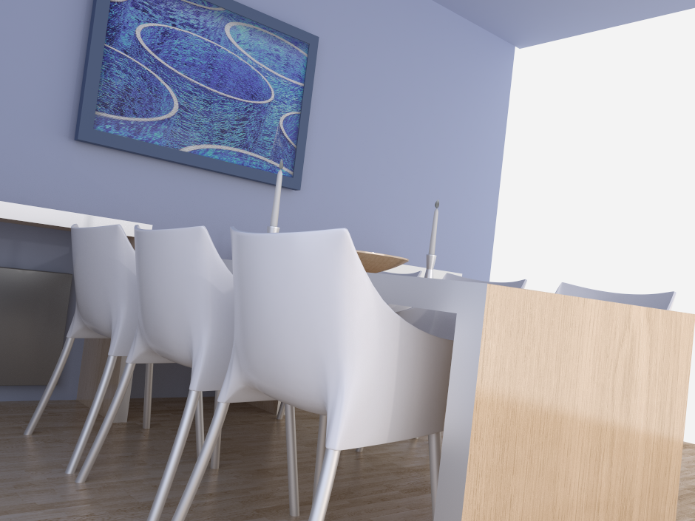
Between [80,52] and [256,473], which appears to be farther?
[80,52]

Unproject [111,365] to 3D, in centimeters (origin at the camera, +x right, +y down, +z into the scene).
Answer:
(-77, 34, 214)

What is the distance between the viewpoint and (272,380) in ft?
4.65

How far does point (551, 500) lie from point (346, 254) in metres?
0.75

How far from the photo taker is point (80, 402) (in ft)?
9.97

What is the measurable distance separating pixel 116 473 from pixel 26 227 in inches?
52.9

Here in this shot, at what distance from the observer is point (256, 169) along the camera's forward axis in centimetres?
358

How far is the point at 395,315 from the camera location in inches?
53.4

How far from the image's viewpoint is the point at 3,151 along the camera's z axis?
2837mm

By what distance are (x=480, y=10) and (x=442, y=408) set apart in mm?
3797

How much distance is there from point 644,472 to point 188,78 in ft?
8.75

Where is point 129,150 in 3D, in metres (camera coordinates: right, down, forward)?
(-1.04, -0.52, 3.12)

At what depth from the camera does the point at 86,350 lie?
3065mm

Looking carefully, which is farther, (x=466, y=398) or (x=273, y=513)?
(x=273, y=513)

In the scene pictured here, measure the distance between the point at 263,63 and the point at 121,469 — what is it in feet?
7.50

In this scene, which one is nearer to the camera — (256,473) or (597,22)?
(256,473)

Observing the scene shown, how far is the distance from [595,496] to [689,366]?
0.58 metres

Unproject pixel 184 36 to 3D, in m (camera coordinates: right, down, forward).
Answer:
(-0.81, -1.12, 3.27)

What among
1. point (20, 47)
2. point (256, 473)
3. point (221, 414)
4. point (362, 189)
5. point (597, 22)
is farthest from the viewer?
point (597, 22)

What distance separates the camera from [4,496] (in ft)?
5.90

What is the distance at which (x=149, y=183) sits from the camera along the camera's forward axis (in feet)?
10.7

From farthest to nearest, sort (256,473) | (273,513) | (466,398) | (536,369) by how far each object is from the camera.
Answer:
(256,473), (273,513), (536,369), (466,398)

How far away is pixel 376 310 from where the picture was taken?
1320 millimetres
